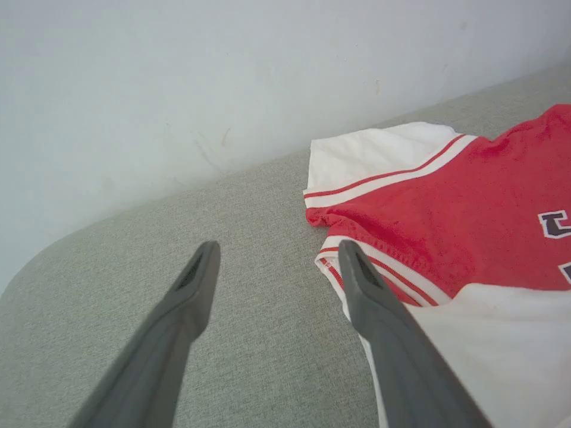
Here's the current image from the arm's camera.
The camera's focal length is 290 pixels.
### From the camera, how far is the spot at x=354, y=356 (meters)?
0.170

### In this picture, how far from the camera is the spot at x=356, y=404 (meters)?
0.154

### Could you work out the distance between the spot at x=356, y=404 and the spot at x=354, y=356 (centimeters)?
2.4

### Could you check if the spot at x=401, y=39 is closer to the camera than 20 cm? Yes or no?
no

